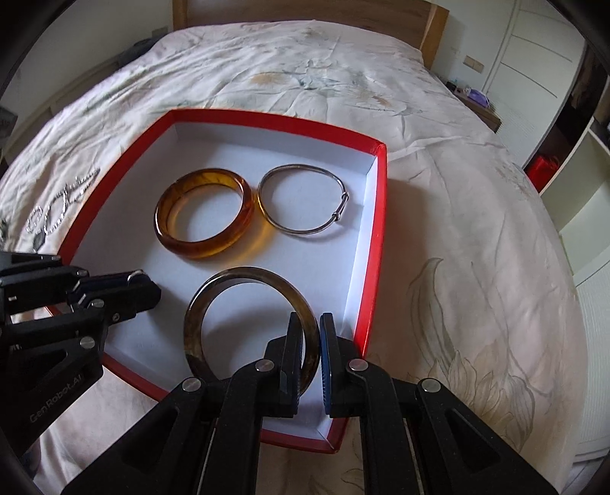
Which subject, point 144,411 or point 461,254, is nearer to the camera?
point 144,411

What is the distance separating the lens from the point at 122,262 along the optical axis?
0.431ft

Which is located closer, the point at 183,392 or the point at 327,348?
the point at 183,392

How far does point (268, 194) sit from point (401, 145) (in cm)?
15.8

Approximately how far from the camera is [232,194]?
0.547 ft

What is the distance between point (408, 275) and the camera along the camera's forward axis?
0.147 m

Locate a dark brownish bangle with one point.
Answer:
(228, 281)

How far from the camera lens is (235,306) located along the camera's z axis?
0.427 feet

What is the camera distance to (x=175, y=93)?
0.286m

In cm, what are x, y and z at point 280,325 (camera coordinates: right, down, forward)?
(-1.7, 3.7, 12.8)

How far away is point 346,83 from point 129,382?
48.8 cm

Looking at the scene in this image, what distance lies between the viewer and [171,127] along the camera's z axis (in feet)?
0.566

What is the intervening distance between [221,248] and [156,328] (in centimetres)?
6.6

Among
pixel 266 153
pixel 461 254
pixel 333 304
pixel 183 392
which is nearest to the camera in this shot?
pixel 183 392

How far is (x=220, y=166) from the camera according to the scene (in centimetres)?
17.9

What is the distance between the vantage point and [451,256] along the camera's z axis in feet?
0.513

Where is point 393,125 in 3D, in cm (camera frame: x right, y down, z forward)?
(10.4, -17.0, 24.8)

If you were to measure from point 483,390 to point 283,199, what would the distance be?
20.4 centimetres
